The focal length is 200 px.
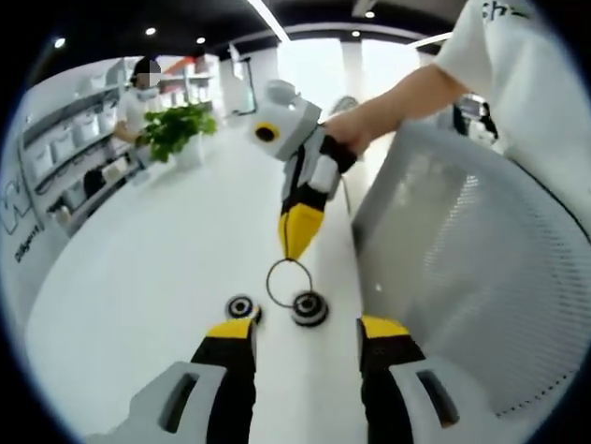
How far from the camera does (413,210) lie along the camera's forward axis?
21.7cm

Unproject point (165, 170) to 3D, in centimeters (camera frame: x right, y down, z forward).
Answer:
(-65.3, -25.8, 81.8)

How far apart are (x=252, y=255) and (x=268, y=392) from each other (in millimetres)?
196

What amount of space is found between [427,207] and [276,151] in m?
0.190

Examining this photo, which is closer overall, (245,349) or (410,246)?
(245,349)

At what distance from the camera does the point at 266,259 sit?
285mm

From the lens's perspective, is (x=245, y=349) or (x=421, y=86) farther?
(x=421, y=86)

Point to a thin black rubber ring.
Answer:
(289, 282)

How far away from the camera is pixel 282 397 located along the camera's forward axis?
0.133 meters

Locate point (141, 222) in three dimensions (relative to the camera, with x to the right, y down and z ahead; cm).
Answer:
(-43.5, -0.2, 43.9)

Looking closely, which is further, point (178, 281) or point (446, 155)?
point (178, 281)

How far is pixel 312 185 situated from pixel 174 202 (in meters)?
0.482

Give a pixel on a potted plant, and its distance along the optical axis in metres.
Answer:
[179, 126], 0.610 metres

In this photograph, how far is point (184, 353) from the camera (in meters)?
0.171

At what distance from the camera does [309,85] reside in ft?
12.832

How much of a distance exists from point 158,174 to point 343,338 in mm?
1021

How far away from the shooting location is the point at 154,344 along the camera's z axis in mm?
176

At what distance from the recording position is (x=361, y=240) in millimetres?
317

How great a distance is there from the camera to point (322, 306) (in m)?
0.195
